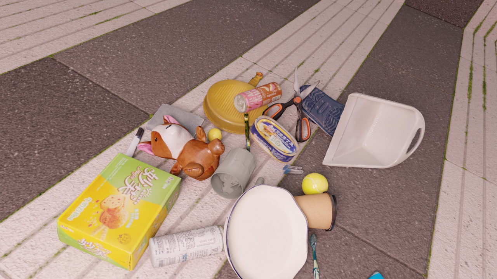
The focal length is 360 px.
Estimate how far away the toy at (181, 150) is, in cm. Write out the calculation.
Edge pixels: (153, 129), (213, 173)
Physical size across the line of sight ≈ 18.2 cm
Apparent size = √((213 − 153)² + (173 − 129)²) = 74 px
Depth = focal length × physical size / apparent size = 360 × 18.2 / 74 = 88.5 cm
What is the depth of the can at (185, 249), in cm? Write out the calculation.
Edge pixels: (150, 253), (222, 239)
Physical size across the line of sight ≈ 14.7 cm
Apparent size = √((222 − 150)² + (253 − 239)²) = 73 px
Depth = focal length × physical size / apparent size = 360 × 14.7 / 73 = 72.5 cm
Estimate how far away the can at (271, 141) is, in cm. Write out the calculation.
Edge pixels: (255, 120), (295, 155)
Physical size across the line of sight ≈ 14.9 cm
Apparent size = √((295 − 255)² + (155 − 120)²) = 53 px
Depth = focal length × physical size / apparent size = 360 × 14.9 / 53 = 101.2 cm
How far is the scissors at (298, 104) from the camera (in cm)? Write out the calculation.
Edge pixels: (297, 68), (262, 115)
Physical size across the line of sight ≈ 17.4 cm
Apparent size = √((297 − 262)² + (115 − 68)²) = 59 px
Depth = focal length × physical size / apparent size = 360 × 17.4 / 59 = 106.2 cm
